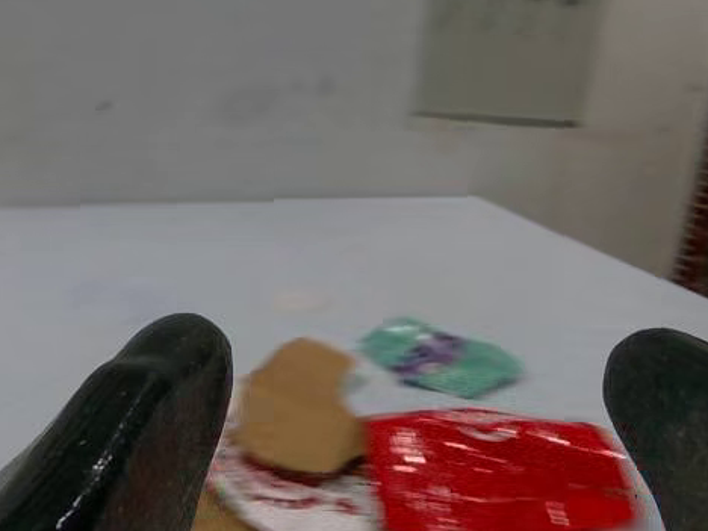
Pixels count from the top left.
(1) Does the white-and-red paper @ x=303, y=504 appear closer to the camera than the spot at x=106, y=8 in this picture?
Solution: yes
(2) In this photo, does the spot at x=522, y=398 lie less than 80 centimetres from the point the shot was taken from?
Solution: yes
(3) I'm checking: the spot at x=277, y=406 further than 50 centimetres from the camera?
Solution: no
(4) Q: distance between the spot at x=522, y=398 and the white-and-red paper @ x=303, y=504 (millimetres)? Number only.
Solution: 169
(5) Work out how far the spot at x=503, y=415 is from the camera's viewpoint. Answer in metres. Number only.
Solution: 0.285
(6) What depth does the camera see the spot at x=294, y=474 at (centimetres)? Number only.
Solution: 26.8
